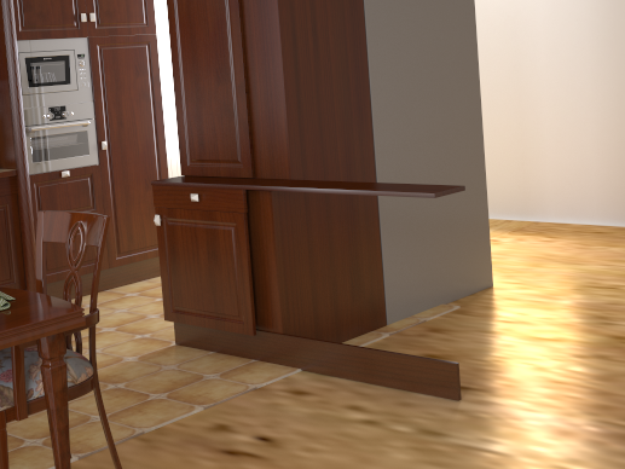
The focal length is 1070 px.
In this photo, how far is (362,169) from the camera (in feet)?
16.6

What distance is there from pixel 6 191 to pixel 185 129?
1473mm

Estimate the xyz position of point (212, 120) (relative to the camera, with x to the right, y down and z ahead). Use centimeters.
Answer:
(-47, -53, 499)

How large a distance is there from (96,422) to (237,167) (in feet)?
4.27

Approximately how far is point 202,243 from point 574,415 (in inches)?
74.4

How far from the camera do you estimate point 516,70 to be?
303 inches

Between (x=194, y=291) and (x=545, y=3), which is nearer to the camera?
(x=194, y=291)

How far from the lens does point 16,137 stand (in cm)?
606

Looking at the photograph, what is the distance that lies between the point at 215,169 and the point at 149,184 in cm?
186

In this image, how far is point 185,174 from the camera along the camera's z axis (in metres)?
5.19

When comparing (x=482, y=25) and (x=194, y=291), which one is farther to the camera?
(x=482, y=25)

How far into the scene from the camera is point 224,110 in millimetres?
4924

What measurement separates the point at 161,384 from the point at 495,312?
5.59 ft

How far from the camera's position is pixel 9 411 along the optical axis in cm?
285

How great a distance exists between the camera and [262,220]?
472 centimetres

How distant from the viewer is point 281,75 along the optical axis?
4.66 metres

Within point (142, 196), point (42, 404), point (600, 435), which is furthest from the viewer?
point (142, 196)

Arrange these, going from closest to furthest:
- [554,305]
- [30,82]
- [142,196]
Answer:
[554,305], [30,82], [142,196]

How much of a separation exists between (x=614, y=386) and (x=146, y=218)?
354cm

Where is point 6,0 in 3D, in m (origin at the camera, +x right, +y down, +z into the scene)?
(-1.68, -1.29, 5.93)

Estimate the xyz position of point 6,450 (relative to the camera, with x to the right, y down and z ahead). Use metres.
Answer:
(-0.77, 0.54, 2.85)

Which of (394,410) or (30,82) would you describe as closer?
(394,410)

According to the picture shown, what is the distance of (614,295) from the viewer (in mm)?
5462
